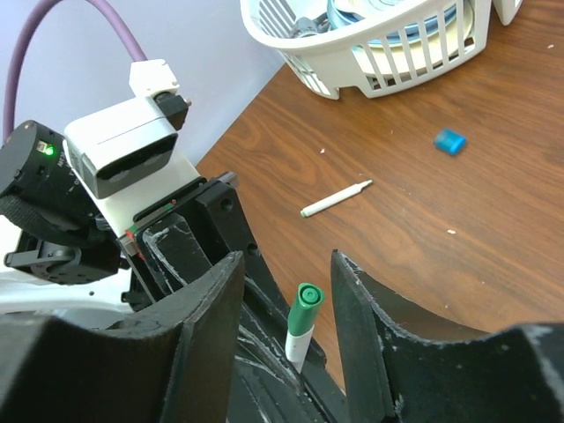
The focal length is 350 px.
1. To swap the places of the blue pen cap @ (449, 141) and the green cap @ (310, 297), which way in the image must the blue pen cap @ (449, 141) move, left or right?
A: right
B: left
B
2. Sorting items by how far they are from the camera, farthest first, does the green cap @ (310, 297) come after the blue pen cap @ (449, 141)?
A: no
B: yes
B
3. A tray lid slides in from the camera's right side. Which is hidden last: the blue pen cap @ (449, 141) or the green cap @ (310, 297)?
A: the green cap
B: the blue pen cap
A
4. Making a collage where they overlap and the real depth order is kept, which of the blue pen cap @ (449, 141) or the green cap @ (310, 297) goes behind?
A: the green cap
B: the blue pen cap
B
